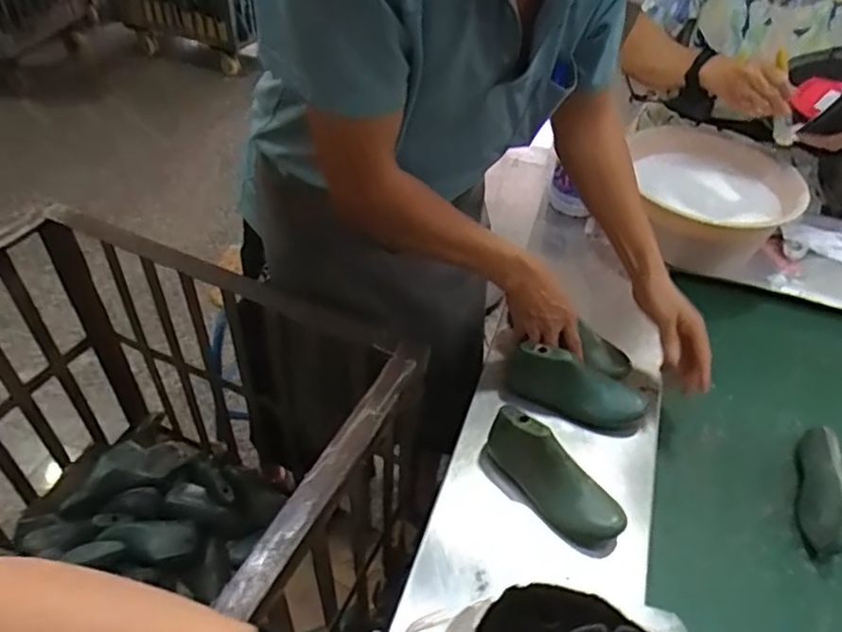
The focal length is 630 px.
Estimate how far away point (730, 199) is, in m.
1.029
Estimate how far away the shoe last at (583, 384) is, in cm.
83.7
